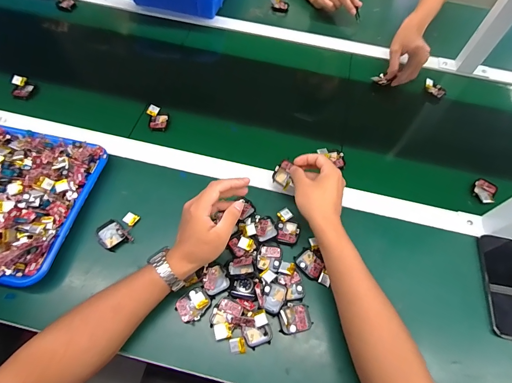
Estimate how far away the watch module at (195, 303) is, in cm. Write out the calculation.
Opposite edges: (180, 317), (209, 297)
Physical span ≈ 5.1 cm
Span in pixels = √((209 − 180)² + (317 − 297)²) = 35 px
Focal length ≈ 310 px
Depth = focal length × physical span ÷ span in pixels = 310 × 5.1 ÷ 35 = 45.2 cm
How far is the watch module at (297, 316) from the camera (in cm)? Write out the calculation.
Opposite edges: (278, 318), (310, 318)
Physical span ≈ 4.6 cm
Span in pixels = 310 − 278 = 32 px
Depth = focal length × physical span ÷ span in pixels = 310 × 4.6 ÷ 32 = 44.6 cm
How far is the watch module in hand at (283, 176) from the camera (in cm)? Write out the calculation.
Opposite edges: (284, 159), (284, 189)
Physical span ≈ 4.9 cm
Span in pixels = 189 − 159 = 30 px
Depth = focal length × physical span ÷ span in pixels = 310 × 4.9 ÷ 30 = 50.6 cm
